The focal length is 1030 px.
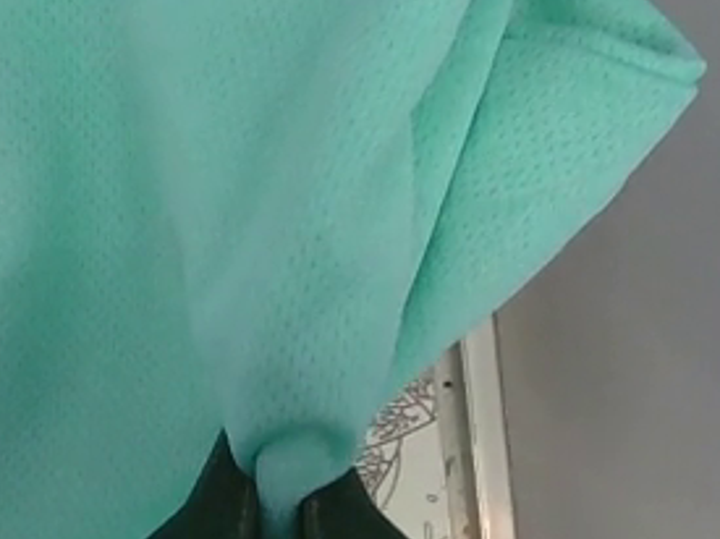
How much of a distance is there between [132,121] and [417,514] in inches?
5.04

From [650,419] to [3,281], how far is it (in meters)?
0.15

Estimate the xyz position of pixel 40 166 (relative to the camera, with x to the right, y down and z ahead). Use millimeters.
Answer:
(-53, -17, 169)

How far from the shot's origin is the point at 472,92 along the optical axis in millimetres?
138

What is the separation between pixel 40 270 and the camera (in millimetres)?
169

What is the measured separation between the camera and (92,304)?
0.17m

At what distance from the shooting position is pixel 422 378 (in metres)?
0.25

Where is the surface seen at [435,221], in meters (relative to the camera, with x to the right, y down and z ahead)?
(0.010, -0.006, 0.139)

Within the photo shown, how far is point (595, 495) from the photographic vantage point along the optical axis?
256mm

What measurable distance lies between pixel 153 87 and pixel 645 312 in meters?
0.13

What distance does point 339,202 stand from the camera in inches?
4.67

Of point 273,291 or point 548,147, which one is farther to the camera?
point 548,147

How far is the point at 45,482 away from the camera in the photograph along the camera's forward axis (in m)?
0.17

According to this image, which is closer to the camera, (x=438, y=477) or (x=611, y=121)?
(x=611, y=121)

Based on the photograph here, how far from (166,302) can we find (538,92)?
66 mm

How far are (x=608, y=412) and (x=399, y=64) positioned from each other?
0.484ft

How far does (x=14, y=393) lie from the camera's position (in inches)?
6.68

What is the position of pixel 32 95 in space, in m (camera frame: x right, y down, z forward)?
(-0.054, -0.029, 0.169)

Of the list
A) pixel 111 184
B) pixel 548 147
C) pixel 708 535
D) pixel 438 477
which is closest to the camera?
pixel 548 147

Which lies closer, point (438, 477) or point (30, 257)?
point (30, 257)

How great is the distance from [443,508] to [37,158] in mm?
135

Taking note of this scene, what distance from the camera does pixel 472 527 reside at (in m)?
0.26

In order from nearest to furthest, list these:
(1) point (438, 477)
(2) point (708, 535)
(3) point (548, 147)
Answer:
1. (3) point (548, 147)
2. (2) point (708, 535)
3. (1) point (438, 477)
